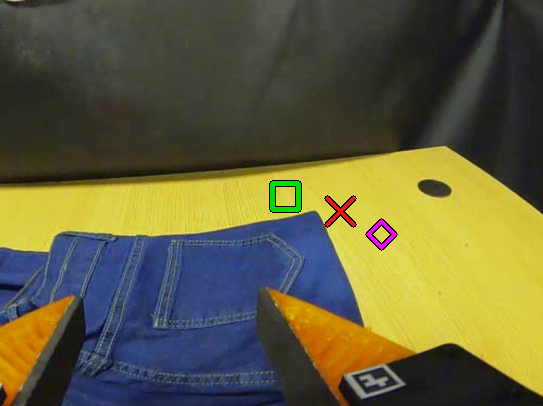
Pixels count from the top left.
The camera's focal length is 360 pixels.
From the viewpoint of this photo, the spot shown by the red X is 46.8 centimeters away.
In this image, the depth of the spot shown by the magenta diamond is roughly 42.2 centimeters.
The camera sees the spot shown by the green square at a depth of 50.1 centimeters.
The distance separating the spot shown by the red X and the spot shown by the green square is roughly 8.5 centimeters.
